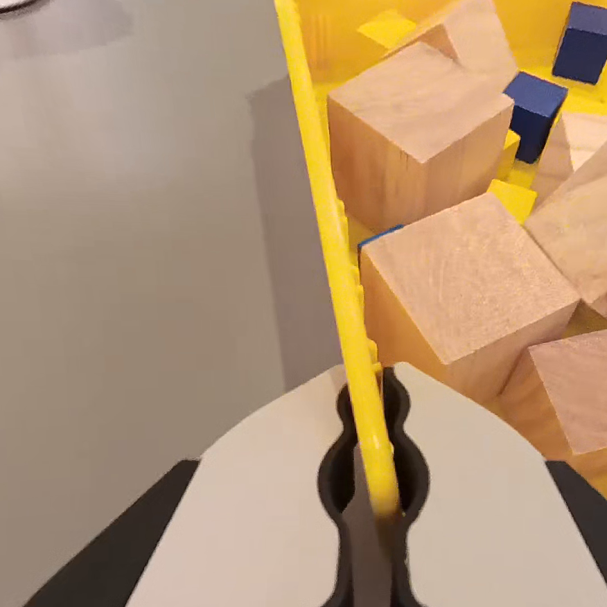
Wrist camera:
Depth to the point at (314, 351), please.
8.8 inches
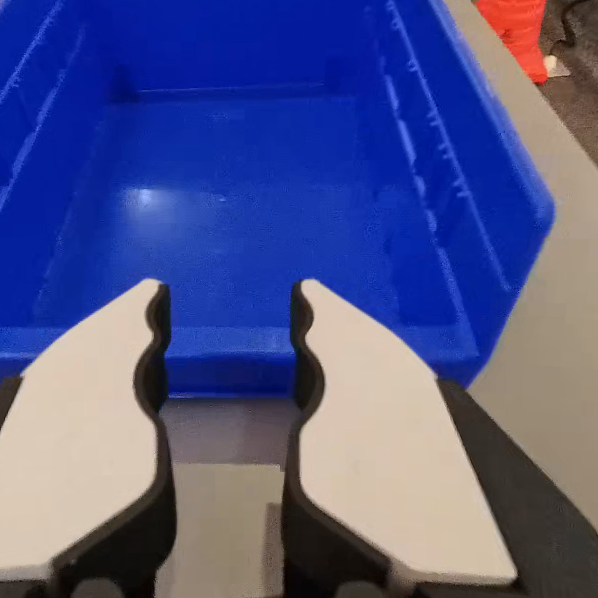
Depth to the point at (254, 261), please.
10.8 inches
